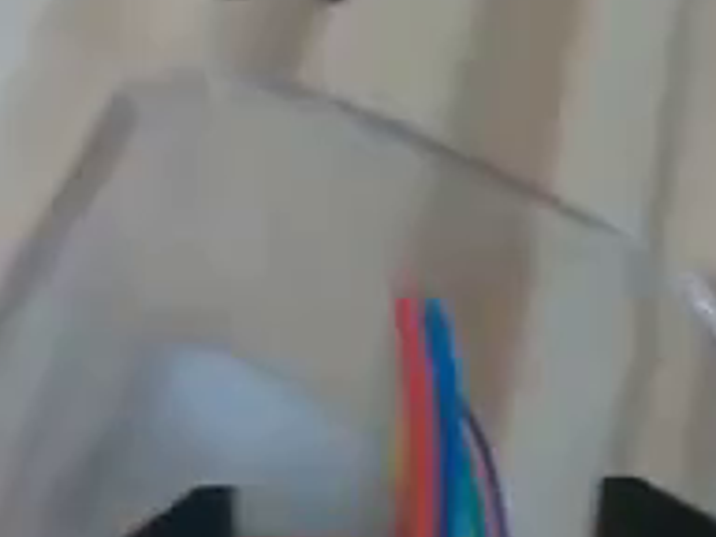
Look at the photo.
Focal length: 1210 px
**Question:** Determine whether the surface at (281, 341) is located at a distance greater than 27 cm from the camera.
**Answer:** Yes

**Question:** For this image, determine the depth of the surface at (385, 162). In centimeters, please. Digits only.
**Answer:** 41.1

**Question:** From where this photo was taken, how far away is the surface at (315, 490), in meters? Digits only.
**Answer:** 0.346

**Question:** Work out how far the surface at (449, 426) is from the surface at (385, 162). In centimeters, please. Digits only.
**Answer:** 16.1

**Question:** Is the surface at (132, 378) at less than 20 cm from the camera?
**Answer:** No

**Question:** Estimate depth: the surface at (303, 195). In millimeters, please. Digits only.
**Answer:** 395

